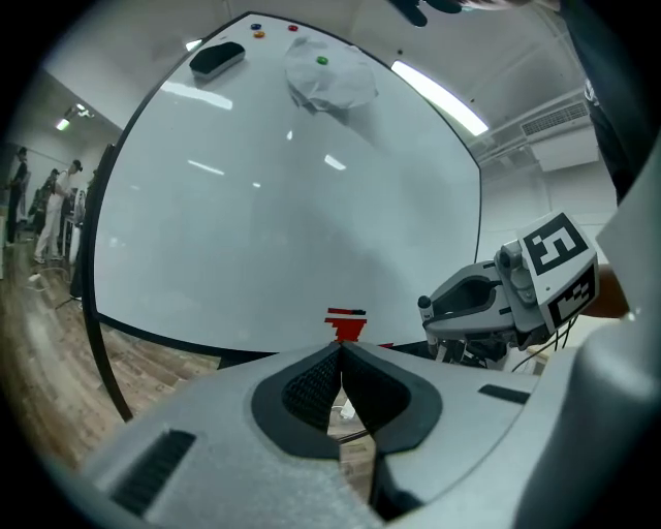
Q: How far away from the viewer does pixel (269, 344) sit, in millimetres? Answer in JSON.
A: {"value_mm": 260}
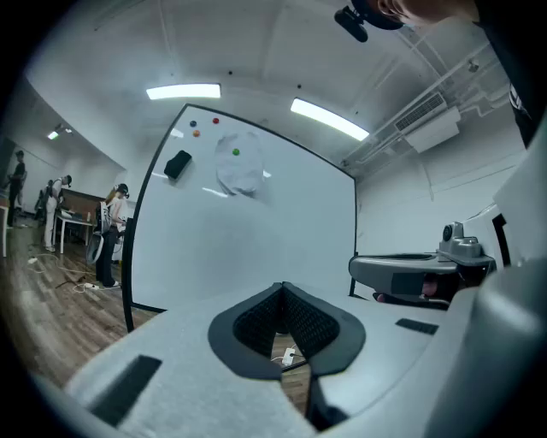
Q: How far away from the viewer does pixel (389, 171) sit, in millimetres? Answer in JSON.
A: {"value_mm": 2178}
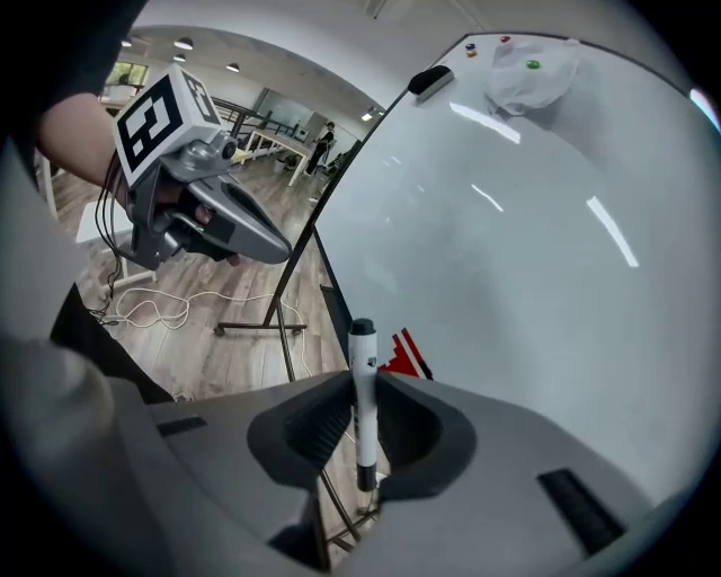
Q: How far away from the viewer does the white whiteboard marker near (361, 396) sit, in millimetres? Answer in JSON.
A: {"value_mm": 104}
